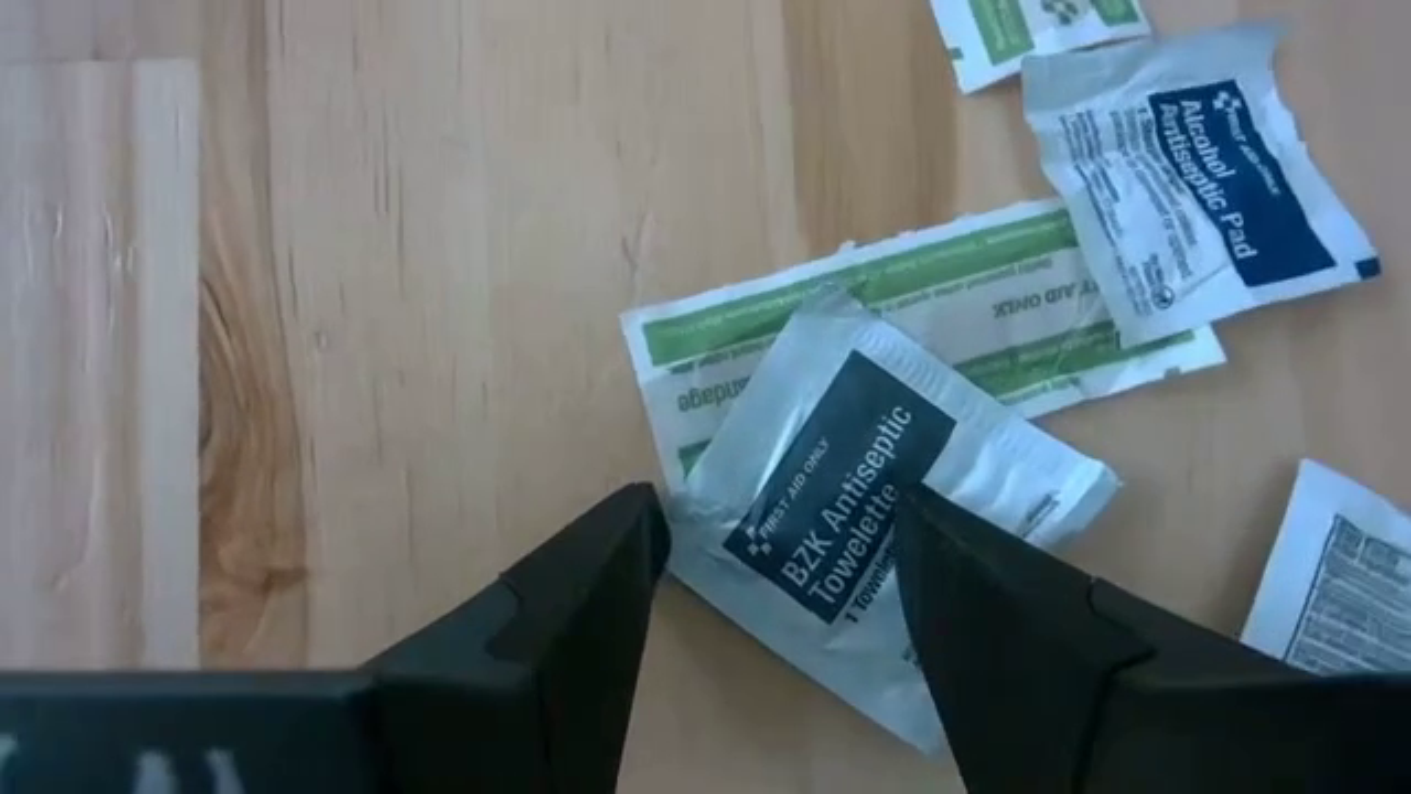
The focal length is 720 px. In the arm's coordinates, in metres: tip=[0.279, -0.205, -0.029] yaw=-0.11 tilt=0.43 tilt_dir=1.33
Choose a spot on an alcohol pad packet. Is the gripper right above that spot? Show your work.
Alcohol pad packet: pixel (1182, 164)
Where the gripper would land: (775, 527)
Gap right in the image ≈ 0.070 m
Gap up in the image ≈ 0.060 m
Image right, in the arm's axes = (cos(yaw), sin(yaw)) = (cos(-0.11), sin(-0.11)) = (0.994, -0.110)
Image up, in the arm's axes = (-sin(yaw), cos(yaw)) = (0.110, 0.994)
Move = gap right · image right + gap up · image up = 0.070 · (0.994, -0.110) + 0.060 · (0.110, 0.994) = (0.076, 0.052) m
Target = tip + move = (0.279, -0.205) + (0.076, 0.052) = (0.355, -0.153) m
Length of the move = √(0.076² + 0.052²) = 0.092 m
Lined up (within 0.02 m)? 0.092 ≥ 0.02, so no
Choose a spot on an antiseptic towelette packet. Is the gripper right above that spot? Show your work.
Antiseptic towelette packet: pixel (849, 506)
Where the gripper would land: (775, 527)
Gap right in the image ≈ 0.012 m
Gap up in the image ≈ 0.003 m
Image right, in the arm's axes = (cos(yaw), sin(yaw)) = (cos(-0.11), sin(-0.11)) = (0.994, -0.110)
Image up, in the arm's axes = (-sin(yaw), cos(yaw)) = (0.110, 0.994)
Move = gap right · image right + gap up · image up = 0.012 · (0.994, -0.110) + 0.003 · (0.110, 0.994) = (0.012, 0.002) m
Target = tip + move = (0.279, -0.205) + (0.012, 0.002) = (0.291, -0.203) m
Length of the move = √(0.012² + 0.002²) = 0.012 m
Lined up (within 0.02 m)? 0.012 < 0.02, so yes
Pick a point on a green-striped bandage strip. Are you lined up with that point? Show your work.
Green-striped bandage strip: pixel (938, 309)
Where the gripper would land: (775, 527)
Gap right in the image ≈ 0.027 m
Gap up in the image ≈ 0.035 m
Image right, in the arm's axes = (cos(yaw), sin(yaw)) = (cos(-0.11), sin(-0.11)) = (0.994, -0.110)
Image up, in the arm's axes = (-sin(yaw), cos(yaw)) = (0.110, 0.994)
Move = gap right · image right + gap up · image up = 0.027 · (0.994, -0.110) + 0.035 · (0.110, 0.994) = (0.031, 0.032) m
Target = tip + move = (0.279, -0.205) + (0.031, 0.032) = (0.310, -0.173) m
Length of the move = √(0.031² + 0.032²) = 0.045 m
Lined up (within 0.02 m)? 0.045 ≥ 0.02, so no
